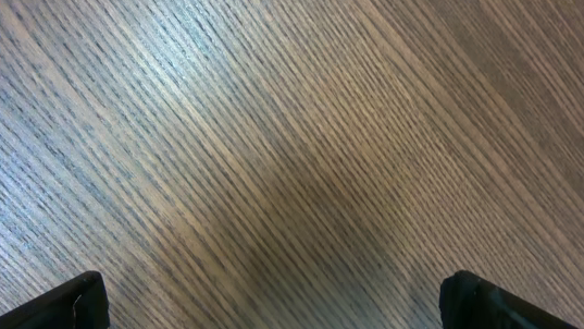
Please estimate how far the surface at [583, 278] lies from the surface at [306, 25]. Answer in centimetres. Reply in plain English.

As the crow flies, the surface at [583, 278] to the surface at [306, 25] is 14.4 cm.

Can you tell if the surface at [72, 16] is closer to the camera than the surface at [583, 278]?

yes

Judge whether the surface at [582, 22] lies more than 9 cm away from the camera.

yes

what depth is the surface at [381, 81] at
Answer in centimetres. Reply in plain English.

The estimated depth of the surface at [381, 81] from the camera is 12.4 cm.

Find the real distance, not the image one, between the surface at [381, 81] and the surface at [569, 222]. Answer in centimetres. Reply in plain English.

Straight-line distance, the surface at [381, 81] to the surface at [569, 222]: 9.3 cm.

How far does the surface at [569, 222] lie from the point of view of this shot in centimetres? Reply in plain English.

The camera is separated from the surface at [569, 222] by 13.8 cm.

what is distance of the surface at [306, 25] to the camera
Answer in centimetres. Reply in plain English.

Seen from the camera, the surface at [306, 25] lies at a depth of 12.0 cm.

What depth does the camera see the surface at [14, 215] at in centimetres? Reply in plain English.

In camera coordinates, the surface at [14, 215] has a depth of 11.0 cm.

